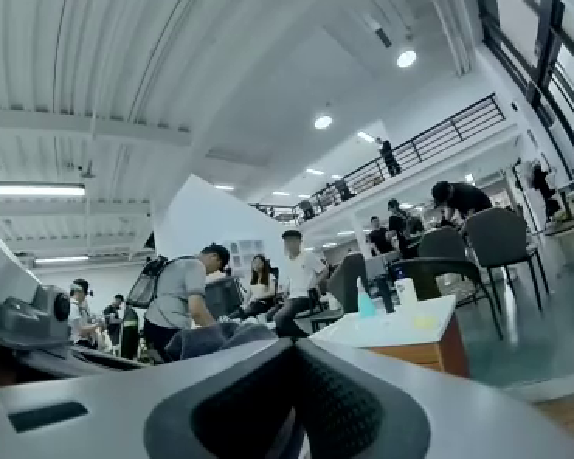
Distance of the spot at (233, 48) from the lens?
The depth is 1.601 m.
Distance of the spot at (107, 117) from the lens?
The depth is 1.795 m.
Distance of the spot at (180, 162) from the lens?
The depth is 2.616 m.
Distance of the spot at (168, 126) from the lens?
The depth is 2.254 m.
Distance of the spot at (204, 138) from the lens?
The depth is 2.293 m.
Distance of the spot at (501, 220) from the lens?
The depth is 1.245 m.
